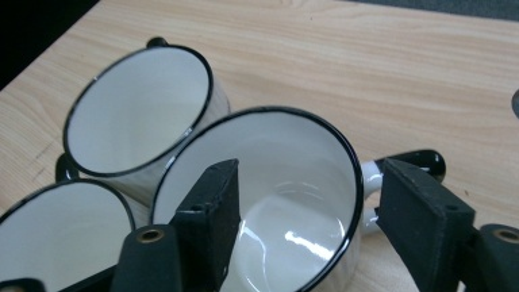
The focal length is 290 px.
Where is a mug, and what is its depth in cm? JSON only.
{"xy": [154, 99], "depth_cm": 17.9}
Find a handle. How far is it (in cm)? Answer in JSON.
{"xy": [426, 158], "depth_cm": 11.7}
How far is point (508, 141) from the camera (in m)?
0.20
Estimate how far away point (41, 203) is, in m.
0.14
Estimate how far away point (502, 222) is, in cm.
17.9
